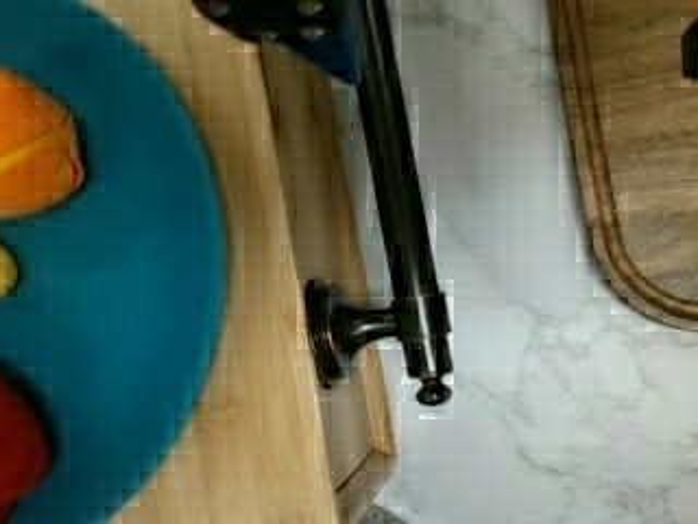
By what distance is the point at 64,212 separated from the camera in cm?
29.0

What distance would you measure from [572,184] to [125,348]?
0.804ft

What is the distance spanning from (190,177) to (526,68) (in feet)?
0.693

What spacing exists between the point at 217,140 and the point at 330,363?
0.347 ft

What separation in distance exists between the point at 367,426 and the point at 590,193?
0.173 metres

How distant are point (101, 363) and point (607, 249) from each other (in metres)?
0.251

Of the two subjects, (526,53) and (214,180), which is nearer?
(214,180)

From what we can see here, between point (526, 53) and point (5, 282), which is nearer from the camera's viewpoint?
point (5, 282)

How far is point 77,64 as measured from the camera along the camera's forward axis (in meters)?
0.283

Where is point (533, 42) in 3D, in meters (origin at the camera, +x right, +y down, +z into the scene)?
(0.104, -0.124, 0.374)

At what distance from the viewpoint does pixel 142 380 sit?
0.909ft

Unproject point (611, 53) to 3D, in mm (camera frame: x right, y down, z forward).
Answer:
(140, -111, 352)

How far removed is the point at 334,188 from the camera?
37.7 cm

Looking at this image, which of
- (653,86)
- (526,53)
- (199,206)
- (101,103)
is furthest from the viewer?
(526,53)

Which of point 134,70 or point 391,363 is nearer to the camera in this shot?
point 134,70

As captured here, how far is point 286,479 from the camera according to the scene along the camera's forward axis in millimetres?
272

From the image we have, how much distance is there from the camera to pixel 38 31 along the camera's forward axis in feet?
0.930

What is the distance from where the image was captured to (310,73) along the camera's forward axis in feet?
1.225

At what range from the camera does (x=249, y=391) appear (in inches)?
10.86

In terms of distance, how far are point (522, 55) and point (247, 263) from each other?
20.8 centimetres

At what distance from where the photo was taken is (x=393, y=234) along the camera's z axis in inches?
11.96

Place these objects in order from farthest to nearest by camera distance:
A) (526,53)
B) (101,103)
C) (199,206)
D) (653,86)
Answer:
1. (526,53)
2. (653,86)
3. (101,103)
4. (199,206)

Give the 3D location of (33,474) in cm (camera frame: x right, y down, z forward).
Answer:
(-12.1, 8.2, 26.8)
